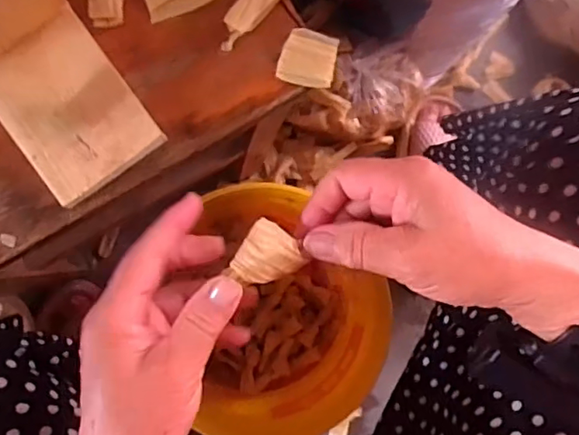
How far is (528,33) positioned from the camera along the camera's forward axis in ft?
2.815

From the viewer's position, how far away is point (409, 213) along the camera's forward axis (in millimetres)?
279

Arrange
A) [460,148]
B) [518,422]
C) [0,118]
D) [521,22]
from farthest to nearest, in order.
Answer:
[521,22]
[460,148]
[518,422]
[0,118]

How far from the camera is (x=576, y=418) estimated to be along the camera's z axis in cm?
35.9

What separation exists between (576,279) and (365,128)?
0.517 m

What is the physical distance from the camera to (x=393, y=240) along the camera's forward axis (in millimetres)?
277

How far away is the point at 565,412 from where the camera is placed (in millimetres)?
361

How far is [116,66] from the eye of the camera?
37.2 cm

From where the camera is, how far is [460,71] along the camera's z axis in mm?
841

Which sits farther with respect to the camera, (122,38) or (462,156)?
(462,156)

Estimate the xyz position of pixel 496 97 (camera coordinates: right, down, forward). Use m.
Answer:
(0.303, -0.176, 0.844)

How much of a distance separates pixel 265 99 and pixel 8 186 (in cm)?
17.7

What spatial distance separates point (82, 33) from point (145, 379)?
8.89 inches

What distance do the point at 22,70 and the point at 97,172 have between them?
0.271ft

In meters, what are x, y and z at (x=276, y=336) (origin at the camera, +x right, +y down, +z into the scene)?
(-0.017, 0.151, 0.719)

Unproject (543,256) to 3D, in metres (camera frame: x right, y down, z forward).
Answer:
(0.118, 0.018, 0.269)

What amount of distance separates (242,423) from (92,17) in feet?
1.357

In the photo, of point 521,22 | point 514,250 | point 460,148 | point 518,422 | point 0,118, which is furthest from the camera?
point 521,22

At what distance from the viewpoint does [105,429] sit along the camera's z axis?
0.851 feet

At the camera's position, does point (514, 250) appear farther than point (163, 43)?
No

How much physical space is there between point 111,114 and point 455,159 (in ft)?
1.106

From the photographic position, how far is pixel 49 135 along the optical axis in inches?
13.80

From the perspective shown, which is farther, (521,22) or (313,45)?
(521,22)
